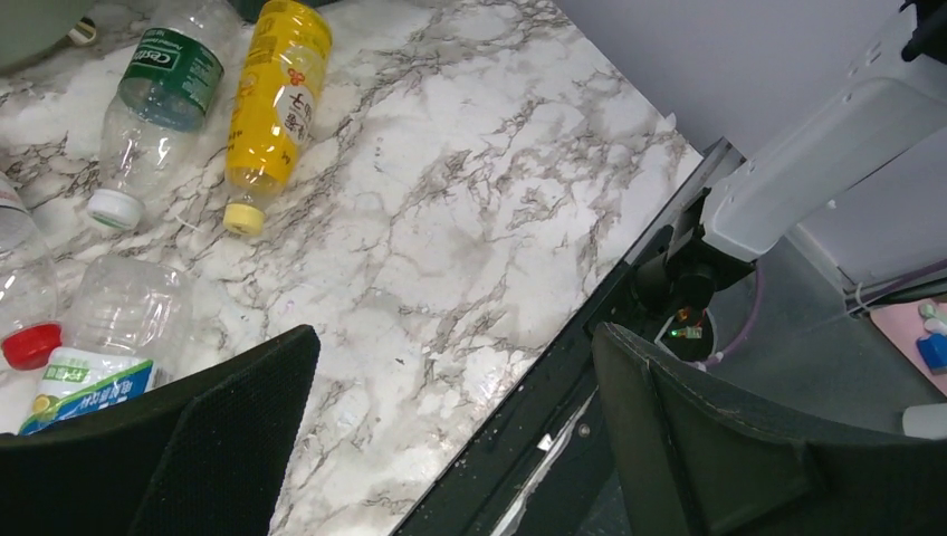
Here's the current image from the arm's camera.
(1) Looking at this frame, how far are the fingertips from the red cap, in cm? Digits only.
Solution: 32.0
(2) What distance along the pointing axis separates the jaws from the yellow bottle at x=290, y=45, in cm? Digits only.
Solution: 34.7
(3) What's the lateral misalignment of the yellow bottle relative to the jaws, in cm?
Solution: 15.4 to the left
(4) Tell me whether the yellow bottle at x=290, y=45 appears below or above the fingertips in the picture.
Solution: above
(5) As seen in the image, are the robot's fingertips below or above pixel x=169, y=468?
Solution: above
